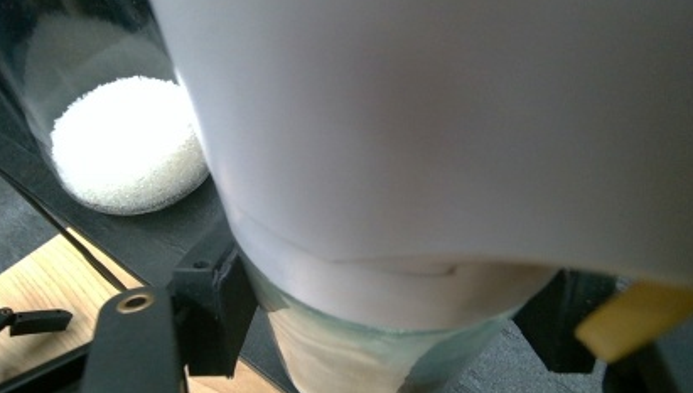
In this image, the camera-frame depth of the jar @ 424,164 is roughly 4.1 centimeters.
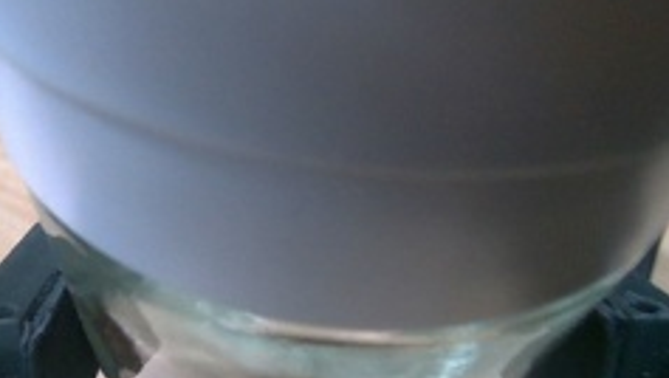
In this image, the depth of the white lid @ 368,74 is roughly 4.0 centimeters.
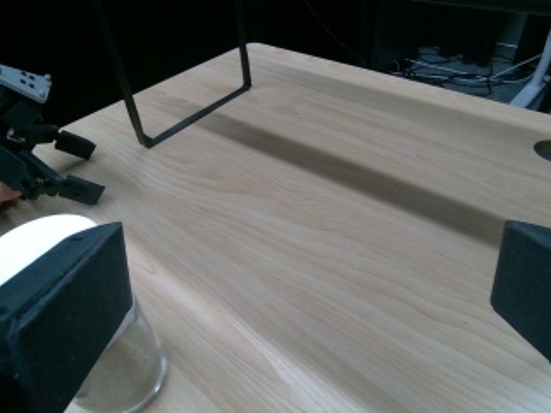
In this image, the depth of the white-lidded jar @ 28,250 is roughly 14.4 centimeters.
